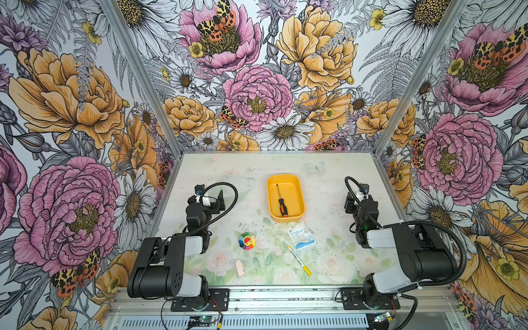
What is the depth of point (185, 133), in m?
1.173
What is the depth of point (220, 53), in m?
0.864
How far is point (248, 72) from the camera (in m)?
0.922
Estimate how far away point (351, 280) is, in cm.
80.1
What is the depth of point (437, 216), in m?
0.840
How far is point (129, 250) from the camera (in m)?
0.841
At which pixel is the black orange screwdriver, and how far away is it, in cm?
(283, 209), 95.9 cm
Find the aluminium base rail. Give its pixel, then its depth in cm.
(314, 308), 74.6 cm
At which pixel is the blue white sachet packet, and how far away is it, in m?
(301, 238), 0.905 m
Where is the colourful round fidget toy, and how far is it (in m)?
(247, 241), 0.881 m
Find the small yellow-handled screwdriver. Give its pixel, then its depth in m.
(307, 271), 0.818 m
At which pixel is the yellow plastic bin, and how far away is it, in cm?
(290, 187), 107.6 cm
